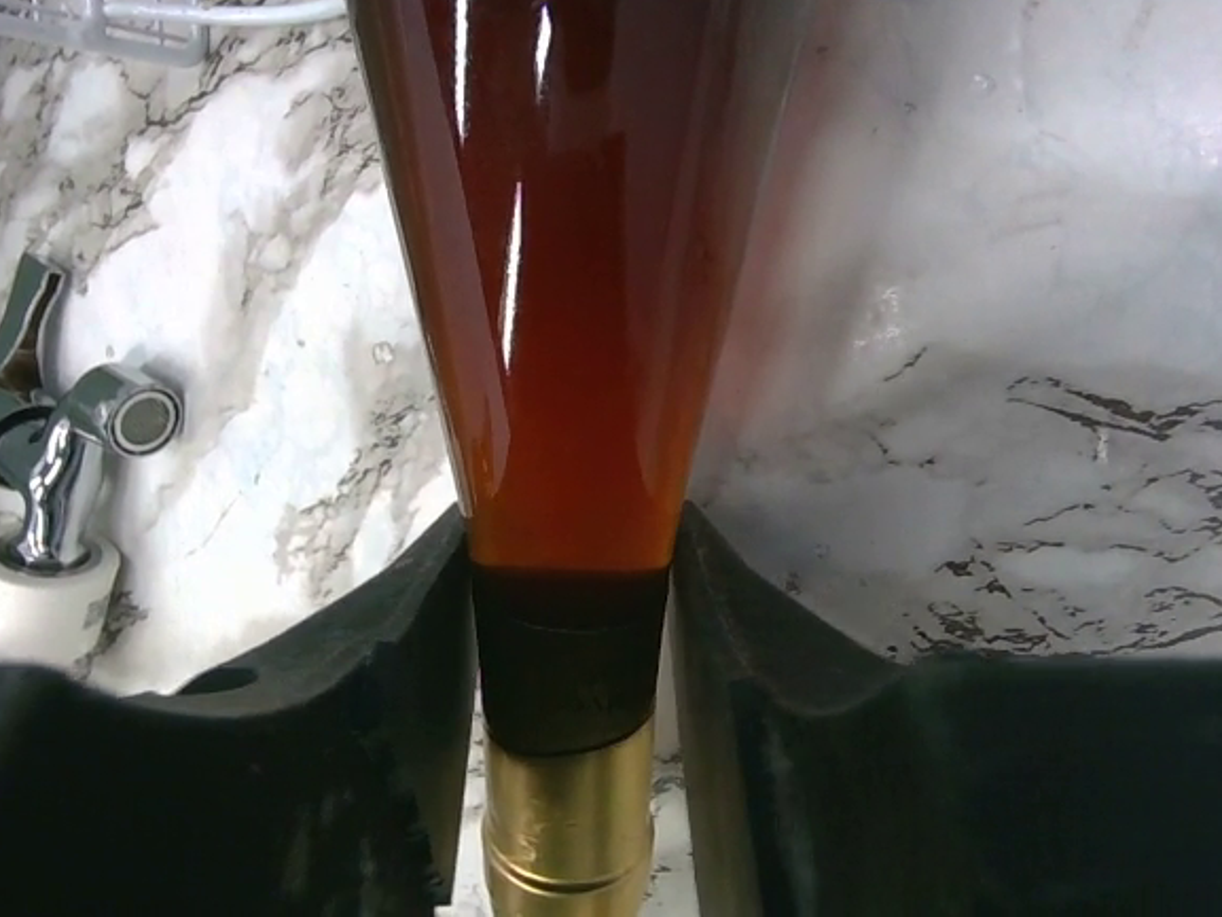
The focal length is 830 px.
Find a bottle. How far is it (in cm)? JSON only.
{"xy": [577, 60], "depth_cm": 8.5}
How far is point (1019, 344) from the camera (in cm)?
12.0
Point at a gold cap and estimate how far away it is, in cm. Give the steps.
Pixel: (568, 833)
Edge pixels: (486, 818), (651, 818)
Apparent size = 651 − 486 = 165 px
True size ≈ 2.6 cm
Distance from the camera = focal length × true size ÷ apparent size = 830 × 2.6 ÷ 165 = 13.1 cm
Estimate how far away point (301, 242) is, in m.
0.194
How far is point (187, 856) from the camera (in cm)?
5.0
